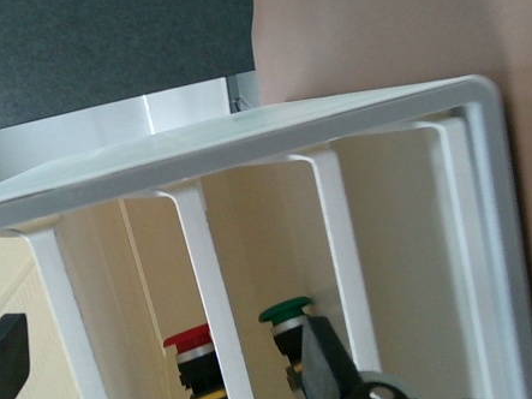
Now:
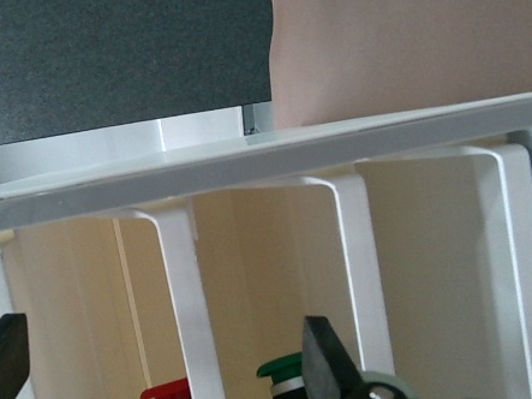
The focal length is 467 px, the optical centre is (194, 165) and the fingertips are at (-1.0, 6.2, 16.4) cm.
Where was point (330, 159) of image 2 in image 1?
[309, 140]
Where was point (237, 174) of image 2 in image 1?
[235, 157]
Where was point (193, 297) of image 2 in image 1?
[207, 256]
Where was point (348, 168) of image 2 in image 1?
[324, 146]
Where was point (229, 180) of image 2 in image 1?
[230, 162]
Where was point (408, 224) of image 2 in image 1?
[380, 185]
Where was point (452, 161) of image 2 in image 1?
[406, 132]
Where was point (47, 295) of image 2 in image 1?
[83, 263]
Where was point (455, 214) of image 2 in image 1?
[415, 175]
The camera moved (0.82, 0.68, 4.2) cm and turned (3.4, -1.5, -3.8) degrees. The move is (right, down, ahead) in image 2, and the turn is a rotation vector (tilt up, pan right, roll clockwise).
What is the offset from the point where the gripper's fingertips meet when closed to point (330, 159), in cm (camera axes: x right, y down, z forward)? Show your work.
Same point in image 1: (309, 140)
Lens distortion: small
Without the rotation = (309, 140) rotated by (-3.4, 1.5, 3.8) degrees = (322, 176)
Shift in y = 176 − 159 = 17 px
Pixels from centre = 176 − 165 = 11 px
Depth = (focal length × move down − pixels from centre × move ahead) ÷ shift = (467 × 0.68 − 11 × 4.2) ÷ 17 = (317.56 − 46.2) ÷ 17 = 271.36 ÷ 17 = 16.0 cm
Right of the camera = (x − centre x) × depth ÷ focal length = (330 − 194) × 16.0 ÷ 467 = 4.7 cm
Down from the camera = (y − centre y) × depth ÷ focal length = (159 − 165) × 16.0 ÷ 467 = -0.2 cm
Offset = (right, down, depth) − fingertips = (4.7, -0.2, 16.0) − (-1.0, 6.2, 16.4) = (5.7, -6.4, -0.4) cm
Would the fingertips close on that exact spot? no
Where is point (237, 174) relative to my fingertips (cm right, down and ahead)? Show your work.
Same point in image 1: (235, 157)
Lens distortion: small
Without the rotation = (235, 157) rotated by (-3.4, 1.5, 3.8) degrees = (247, 188)
Shift in y = 188 − 174 = 14 px
Pixels from centre = 188 − 165 = 23 px
Depth = (focal length × move down − pixels from centre × move ahead) ÷ shift = (467 × 0.68 − 23 × 4.2) ÷ 14 = (317.56 − 96.6) ÷ 14 = 220.96 ÷ 14 = 15.8 cm
Right of the camera = (x − centre x) × depth ÷ focal length = (237 − 194) × 15.8 ÷ 467 = 1.5 cm
Down from the camera = (y − centre y) × depth ÷ focal length = (174 − 165) × 15.8 ÷ 467 = 0.3 cm
Offset = (right, down, depth) − fingertips = (1.5, 0.3, 15.8) − (-1.0, 6.2, 16.4) = (2.5, -5.9, -0.6) cm
Would the fingertips close on that exact spot? no
